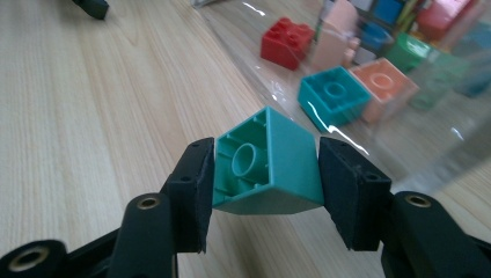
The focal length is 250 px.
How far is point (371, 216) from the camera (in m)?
0.069
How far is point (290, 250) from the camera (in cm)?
12.5
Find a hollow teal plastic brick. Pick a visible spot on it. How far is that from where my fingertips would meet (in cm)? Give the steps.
Where the fingertips would meet: pixel (265, 153), depth: about 11.2 cm
Hollow teal plastic brick: pixel (332, 95), depth: about 15.5 cm
Ahead = object depth - fingertip depth = 15.5 - 11.2 = 4.3 cm
Right of the fingertips: about 4.5 cm
Down from the fingertips: about -3.3 cm
Distance = sqrt(ahead^2 + right^2 + down^2) = sqrt(4.3^2 + 4.5^2 + (-3.3)^2) = 7.0 cm
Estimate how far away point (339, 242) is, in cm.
12.7
